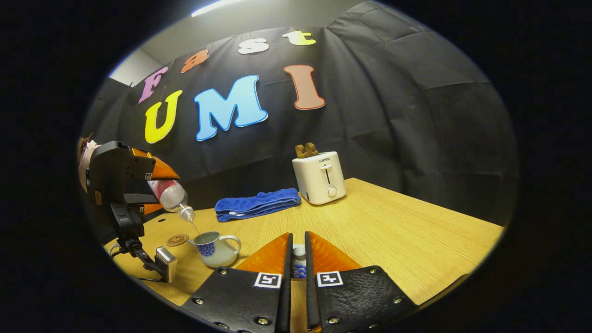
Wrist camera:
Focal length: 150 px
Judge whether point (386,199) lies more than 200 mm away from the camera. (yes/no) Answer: Yes.
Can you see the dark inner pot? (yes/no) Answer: No.
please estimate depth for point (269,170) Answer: Close to 646 mm.
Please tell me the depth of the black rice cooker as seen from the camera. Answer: I don't see the black rice cooker anywhere in the frame.
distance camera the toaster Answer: I'd estimate 430 mm.
